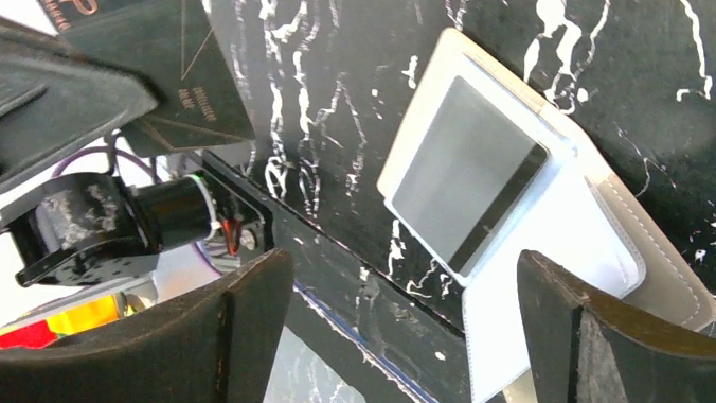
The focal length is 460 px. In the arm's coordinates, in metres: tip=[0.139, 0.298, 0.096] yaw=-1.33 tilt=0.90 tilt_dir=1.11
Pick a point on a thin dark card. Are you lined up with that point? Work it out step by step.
Thin dark card: at (156, 52)
Where the gripper would land, going straight down: (518, 205)
Offset right in the image ≈ -0.096 m
Offset up in the image ≈ 0.064 m
Image right, in the arm's axes = (cos(yaw), sin(yaw)) = (cos(-1.33), sin(-1.33)) = (0.238, -0.971)
Image up, in the arm's axes = (-sin(yaw), cos(yaw)) = (0.971, 0.238)
Move = offset right × image right + offset up × image up = -0.096 × (0.238, -0.971) + 0.064 × (0.971, 0.238) = (0.039, 0.108) m
Target = tip + move = (0.139, 0.298) + (0.039, 0.108) = (0.178, 0.406) m
Distance to move = √(0.039² + 0.108²) = 0.115 m
Lined up (within 0.02 m)? 0.115 ≥ 0.02, so no
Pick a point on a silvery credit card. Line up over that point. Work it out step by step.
Silvery credit card: at (467, 175)
Where the gripper would land, going straight down: (518, 205)
Offset right in the image ≈ -0.027 m
Offset up in the image ≈ 0.009 m
Image right, in the arm's axes = (cos(yaw), sin(yaw)) = (cos(-1.33), sin(-1.33)) = (0.238, -0.971)
Image up, in the arm's axes = (-sin(yaw), cos(yaw)) = (0.971, 0.238)
Move = offset right × image right + offset up × image up = -0.027 × (0.238, -0.971) + 0.009 × (0.971, 0.238) = (0.002, 0.028) m
Target = tip + move = (0.139, 0.298) + (0.002, 0.028) = (0.141, 0.326) m
Distance to move = √(0.002² + 0.028²) = 0.028 m
Lined up to begin with (within 0.02 m)? 0.028 ≥ 0.02, so no
